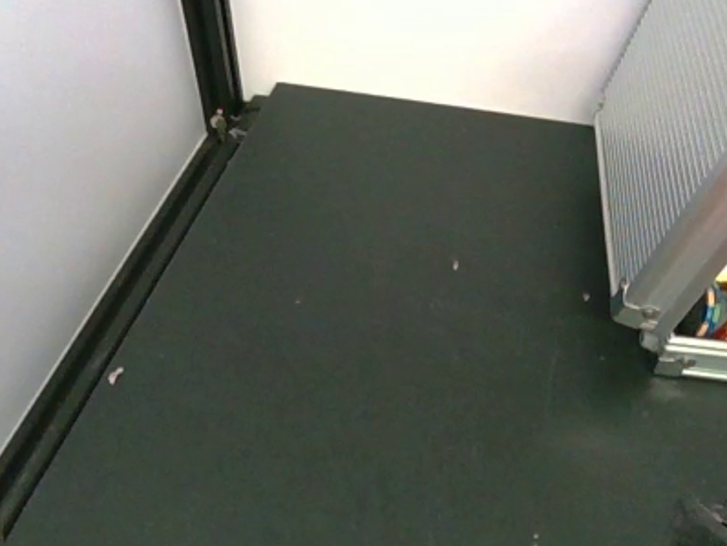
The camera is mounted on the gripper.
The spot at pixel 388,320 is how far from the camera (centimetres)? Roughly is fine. ~45 centimetres
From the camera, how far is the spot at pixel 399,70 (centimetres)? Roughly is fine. ~59 centimetres
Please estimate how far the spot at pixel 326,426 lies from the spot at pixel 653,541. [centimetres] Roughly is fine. ~18 centimetres
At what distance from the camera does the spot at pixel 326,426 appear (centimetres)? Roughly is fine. ~40 centimetres
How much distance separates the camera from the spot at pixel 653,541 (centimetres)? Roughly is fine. ~35 centimetres
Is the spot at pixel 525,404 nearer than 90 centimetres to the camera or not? yes
